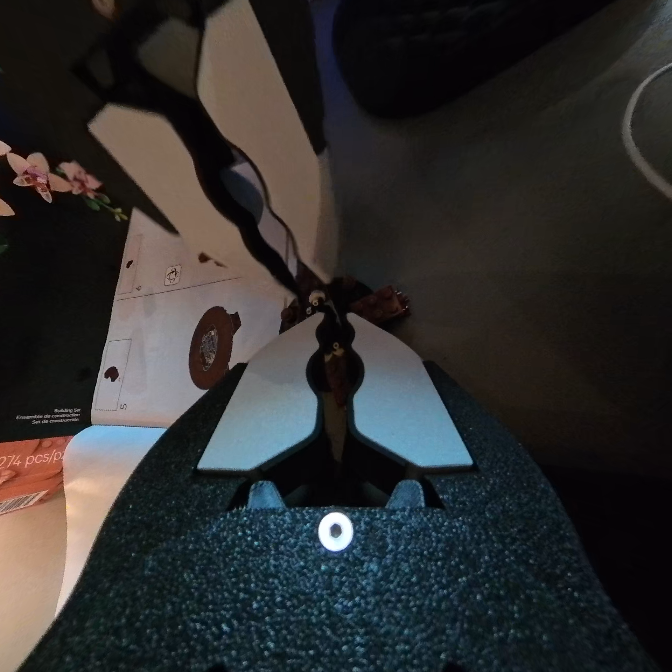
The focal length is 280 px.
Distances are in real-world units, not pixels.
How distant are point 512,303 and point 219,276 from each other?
0.181 metres

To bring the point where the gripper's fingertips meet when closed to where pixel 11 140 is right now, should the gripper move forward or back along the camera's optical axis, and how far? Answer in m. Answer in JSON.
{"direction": "forward", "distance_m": 0.043}

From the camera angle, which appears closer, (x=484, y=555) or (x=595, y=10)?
(x=484, y=555)

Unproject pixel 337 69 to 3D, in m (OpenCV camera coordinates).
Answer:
(0.001, -0.190, 0.201)

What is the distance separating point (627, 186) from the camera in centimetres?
12.2

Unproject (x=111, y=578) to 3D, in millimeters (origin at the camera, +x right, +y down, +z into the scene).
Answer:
(-38, 41, 48)

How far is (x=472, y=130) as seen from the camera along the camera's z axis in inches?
6.07

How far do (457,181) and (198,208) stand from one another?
0.428 ft

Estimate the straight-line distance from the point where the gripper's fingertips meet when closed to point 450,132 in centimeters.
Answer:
12.5

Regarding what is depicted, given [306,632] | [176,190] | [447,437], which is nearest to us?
[306,632]

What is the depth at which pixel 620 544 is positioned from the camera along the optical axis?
9.5 centimetres

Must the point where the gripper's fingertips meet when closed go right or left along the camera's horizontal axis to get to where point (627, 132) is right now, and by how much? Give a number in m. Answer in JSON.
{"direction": "right", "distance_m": 0.131}

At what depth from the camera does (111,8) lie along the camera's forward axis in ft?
0.242

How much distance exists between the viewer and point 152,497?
0.194 feet

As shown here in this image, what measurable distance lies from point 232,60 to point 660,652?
21.6 centimetres

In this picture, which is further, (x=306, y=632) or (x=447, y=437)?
(x=447, y=437)

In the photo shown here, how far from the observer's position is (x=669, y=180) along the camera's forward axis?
4.61 inches

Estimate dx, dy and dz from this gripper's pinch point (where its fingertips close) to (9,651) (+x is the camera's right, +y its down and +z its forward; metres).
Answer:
(-0.231, 0.231, 0.055)

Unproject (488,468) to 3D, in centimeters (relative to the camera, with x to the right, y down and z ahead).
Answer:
(3.4, 3.0, 6.3)

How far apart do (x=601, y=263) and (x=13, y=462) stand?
34.0 centimetres

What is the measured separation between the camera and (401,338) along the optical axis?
145mm

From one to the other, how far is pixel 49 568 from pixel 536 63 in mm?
444

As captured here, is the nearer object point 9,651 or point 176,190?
point 176,190

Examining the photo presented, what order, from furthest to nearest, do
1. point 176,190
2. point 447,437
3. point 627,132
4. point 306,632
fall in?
1. point 627,132
2. point 176,190
3. point 447,437
4. point 306,632

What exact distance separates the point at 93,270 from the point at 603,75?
1.131 feet

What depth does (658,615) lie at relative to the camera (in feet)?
0.284

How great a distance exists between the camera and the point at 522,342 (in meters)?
0.125
